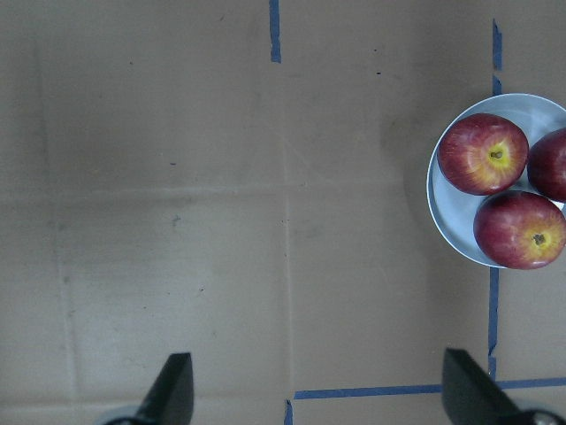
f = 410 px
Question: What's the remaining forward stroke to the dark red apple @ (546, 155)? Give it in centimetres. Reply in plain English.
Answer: Counting only the direction the gripper points, the dark red apple @ (546, 155) is ahead of the jaw tips by 24.4 centimetres.

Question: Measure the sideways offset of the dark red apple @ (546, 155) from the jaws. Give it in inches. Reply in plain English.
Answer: The lateral offset of the dark red apple @ (546, 155) from the gripper fingertips is 9.5 inches to the right.

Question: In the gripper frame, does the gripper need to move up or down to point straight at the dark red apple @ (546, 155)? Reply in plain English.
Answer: For pointing at the dark red apple @ (546, 155), the required vertical shift in the gripper frame is up.

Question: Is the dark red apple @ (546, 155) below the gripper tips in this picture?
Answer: No.

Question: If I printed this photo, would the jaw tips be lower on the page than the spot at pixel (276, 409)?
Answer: No.

